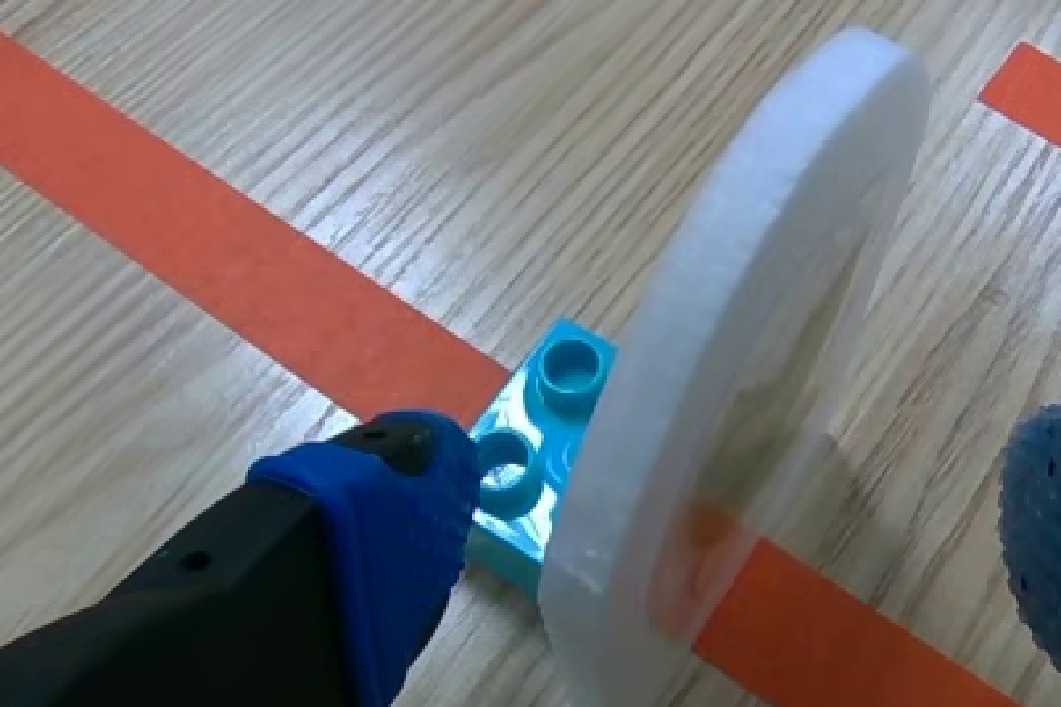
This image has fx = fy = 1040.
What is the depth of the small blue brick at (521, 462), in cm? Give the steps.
Real span: about 3.5 cm
Opposite edges: (486, 568), (568, 323)
Apparent span = sqrt((568 - 486)^2 + (568 - 323)^2) = 258 px
Depth = focal length * real span / apparent span = 1040 * 3.5 / 258 = 14.1 cm
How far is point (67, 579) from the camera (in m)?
0.145
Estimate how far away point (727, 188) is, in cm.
7.7
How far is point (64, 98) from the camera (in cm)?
18.2
